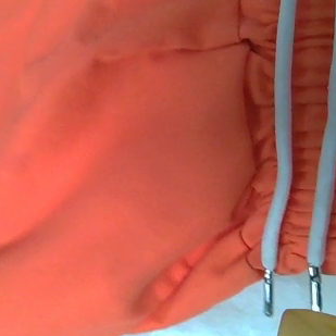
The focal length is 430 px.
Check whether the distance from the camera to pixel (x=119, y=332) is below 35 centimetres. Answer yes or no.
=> Yes
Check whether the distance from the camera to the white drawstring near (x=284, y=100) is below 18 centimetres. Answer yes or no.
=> Yes
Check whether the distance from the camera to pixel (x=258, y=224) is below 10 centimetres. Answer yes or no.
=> No
